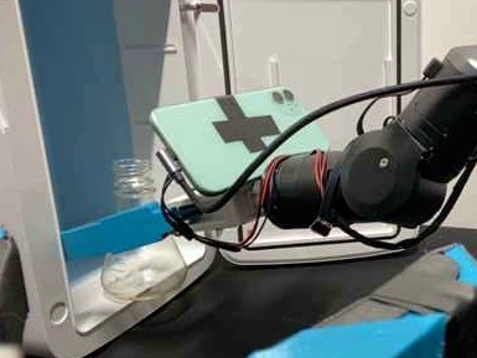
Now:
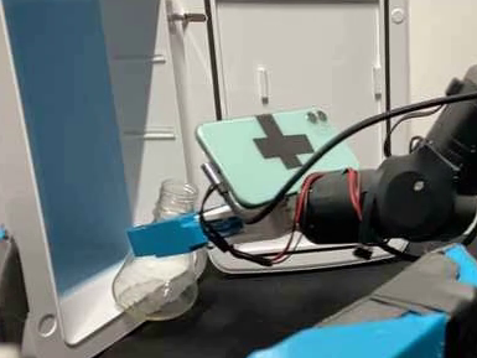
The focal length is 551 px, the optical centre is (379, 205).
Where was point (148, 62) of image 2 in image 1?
[159, 52]
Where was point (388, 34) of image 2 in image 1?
[400, 26]
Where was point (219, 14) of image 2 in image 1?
[231, 4]
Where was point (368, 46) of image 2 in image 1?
[379, 38]
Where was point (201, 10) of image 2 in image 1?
[213, 0]
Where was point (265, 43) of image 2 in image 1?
[276, 35]
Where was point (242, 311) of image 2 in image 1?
[250, 302]
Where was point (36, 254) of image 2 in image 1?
[48, 242]
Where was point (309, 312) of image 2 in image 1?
[317, 305]
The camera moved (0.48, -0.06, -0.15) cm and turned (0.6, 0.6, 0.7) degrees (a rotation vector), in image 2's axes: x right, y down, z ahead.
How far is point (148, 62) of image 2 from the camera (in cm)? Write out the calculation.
Match in image 1: (159, 52)
Lens distortion: small
Without the rotation = (159, 52) rotated by (-0.6, -0.6, -0.7) degrees = (151, 60)
Parallax in x = 151 - 148 = 3 px, too small to triangulate
Depth ≈ 63.0 cm
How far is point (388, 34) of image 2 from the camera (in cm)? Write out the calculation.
Match in image 1: (400, 26)
Lens distortion: small
Without the rotation = (400, 26) rotated by (-0.6, -0.6, -0.7) degrees = (392, 32)
Parallax in x = 392 - 388 = 4 px, too small to triangulate
Depth ≈ 68.4 cm
